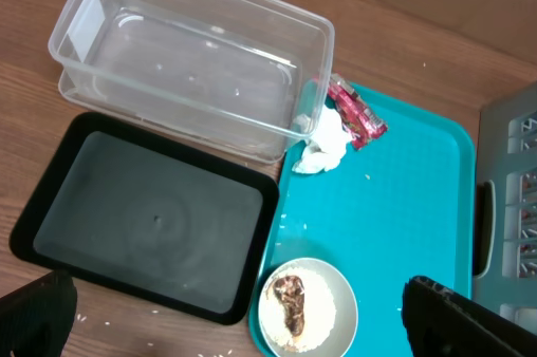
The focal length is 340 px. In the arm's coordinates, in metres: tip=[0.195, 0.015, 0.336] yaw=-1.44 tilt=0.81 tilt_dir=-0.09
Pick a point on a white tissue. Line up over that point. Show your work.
White tissue: at (322, 154)
Where the gripper would land: (174, 283)
Error right in the image ~ 0.187 m
Error up in the image ~ 0.172 m
Image right, in the arm's axes = (cos(yaw), sin(yaw)) = (cos(-1.44), sin(-1.44)) = (0.130, -0.991)
Image up, in the arm's axes = (-sin(yaw), cos(yaw)) = (0.991, 0.130)
Move = error right * image right + error up * image up = 0.187 * (0.130, -0.991) + 0.172 * (0.991, 0.130) = (0.195, -0.163) m
Goal = tip + move = (0.195, 0.015) + (0.195, -0.163) = (0.390, -0.148) m
Distance to move = sqrt(0.195**2 + (-0.163)**2) = 0.254 m
Lined up already (within 0.02 m)? 0.254 >= 0.02, so no
